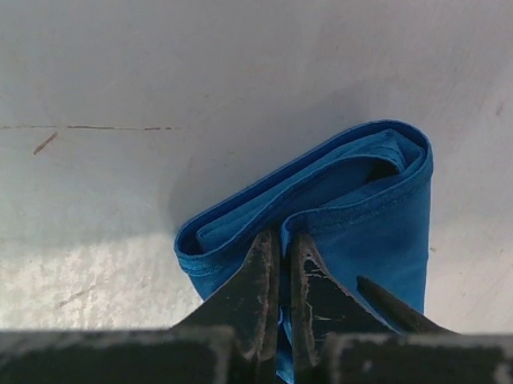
the cloth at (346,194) forward separation from fingertips along the tool axis ... 1 cm
lateral correction for the cloth ... right by 2 cm
